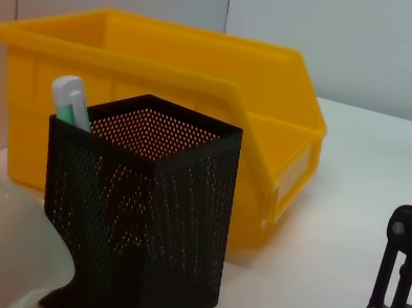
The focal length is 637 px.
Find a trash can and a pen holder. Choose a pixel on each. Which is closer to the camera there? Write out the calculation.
Trash can: at (164, 80), depth ≈ 40.4 cm
Pen holder: at (143, 233), depth ≈ 29.7 cm
Depths: 29.7 < 40.4
Answer: pen holder
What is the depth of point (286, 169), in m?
0.43
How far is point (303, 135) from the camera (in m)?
0.51
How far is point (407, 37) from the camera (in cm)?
82.3
